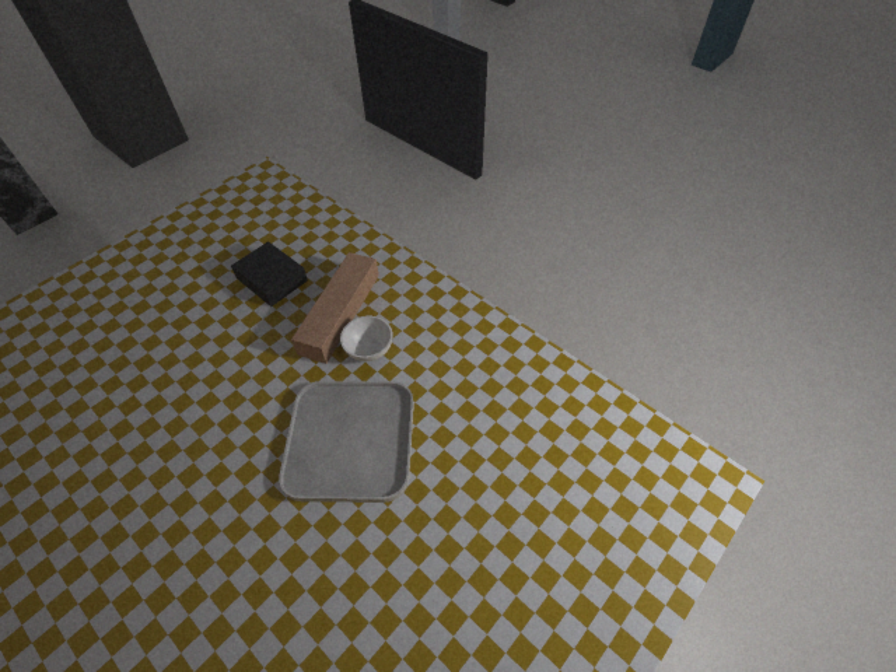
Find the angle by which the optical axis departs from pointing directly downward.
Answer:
37°.
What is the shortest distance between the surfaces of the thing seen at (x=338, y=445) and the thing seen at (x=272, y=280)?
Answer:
18.8 cm.
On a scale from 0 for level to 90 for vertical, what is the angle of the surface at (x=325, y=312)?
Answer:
0°.
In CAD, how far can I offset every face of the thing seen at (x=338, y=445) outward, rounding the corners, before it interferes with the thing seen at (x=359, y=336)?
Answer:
3.3 cm.
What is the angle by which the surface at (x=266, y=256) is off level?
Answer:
0°.
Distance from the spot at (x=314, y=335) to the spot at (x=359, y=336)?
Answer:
7.5 cm.
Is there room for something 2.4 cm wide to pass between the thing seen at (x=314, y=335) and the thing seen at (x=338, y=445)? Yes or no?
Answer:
Yes.
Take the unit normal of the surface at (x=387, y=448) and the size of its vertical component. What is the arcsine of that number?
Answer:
90°.
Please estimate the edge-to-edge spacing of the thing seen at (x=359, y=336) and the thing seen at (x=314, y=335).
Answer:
1.0 cm.
